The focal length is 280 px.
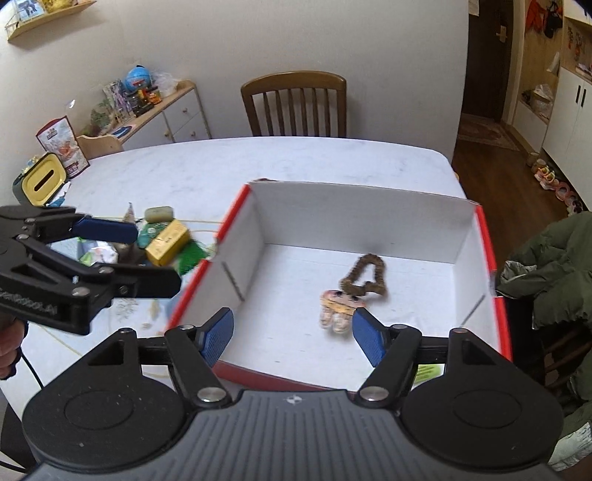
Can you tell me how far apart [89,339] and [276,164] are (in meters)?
0.469

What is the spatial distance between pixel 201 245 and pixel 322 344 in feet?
0.798

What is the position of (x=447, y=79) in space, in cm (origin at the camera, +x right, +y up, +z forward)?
(66.3, 72.4, 89.9)

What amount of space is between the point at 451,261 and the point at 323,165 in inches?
11.90

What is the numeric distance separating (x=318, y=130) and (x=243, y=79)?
430mm

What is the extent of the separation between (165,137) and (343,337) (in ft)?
3.574

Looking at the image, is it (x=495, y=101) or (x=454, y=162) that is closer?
(x=454, y=162)

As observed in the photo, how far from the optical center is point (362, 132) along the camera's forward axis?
47.54 inches

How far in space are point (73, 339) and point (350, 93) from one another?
1.271m

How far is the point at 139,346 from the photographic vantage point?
7.7cm

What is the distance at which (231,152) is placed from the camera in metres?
0.606

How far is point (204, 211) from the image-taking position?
47.3 cm

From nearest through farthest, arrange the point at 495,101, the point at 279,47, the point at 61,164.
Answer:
1. the point at 61,164
2. the point at 279,47
3. the point at 495,101

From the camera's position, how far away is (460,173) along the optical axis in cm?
163.5

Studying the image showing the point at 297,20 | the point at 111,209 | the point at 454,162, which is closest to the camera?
the point at 111,209

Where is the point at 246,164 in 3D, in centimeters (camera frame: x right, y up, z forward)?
(-9.9, 17.2, 55.6)

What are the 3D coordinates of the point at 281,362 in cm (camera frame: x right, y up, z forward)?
(-1.3, -12.4, 28.0)

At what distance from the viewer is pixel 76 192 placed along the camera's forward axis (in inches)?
25.68

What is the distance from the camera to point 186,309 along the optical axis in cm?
22.5

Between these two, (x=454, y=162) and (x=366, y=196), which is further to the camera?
(x=454, y=162)

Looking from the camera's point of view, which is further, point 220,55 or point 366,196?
point 220,55

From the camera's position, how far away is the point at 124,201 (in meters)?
0.550

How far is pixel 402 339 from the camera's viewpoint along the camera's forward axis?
8.3 cm
